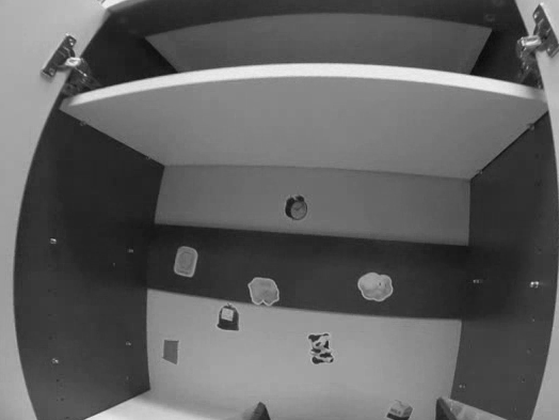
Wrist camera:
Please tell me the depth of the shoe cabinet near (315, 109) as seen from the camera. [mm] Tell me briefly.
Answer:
Around 321 mm.
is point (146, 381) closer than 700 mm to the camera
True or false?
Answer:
True.
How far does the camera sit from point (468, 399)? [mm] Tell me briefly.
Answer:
Looks like 313 mm.
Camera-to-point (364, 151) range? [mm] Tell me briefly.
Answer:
Looks like 415 mm.
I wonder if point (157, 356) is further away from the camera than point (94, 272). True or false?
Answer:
True.
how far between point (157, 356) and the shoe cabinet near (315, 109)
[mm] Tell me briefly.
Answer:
It's about 497 mm.
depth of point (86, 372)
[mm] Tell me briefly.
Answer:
I'd say 368 mm.
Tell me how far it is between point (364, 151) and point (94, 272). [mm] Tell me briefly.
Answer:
The distance is about 404 mm.
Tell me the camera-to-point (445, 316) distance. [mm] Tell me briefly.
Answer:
The camera is 421 mm from point (445, 316).
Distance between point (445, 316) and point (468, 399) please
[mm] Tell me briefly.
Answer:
My estimate is 144 mm.
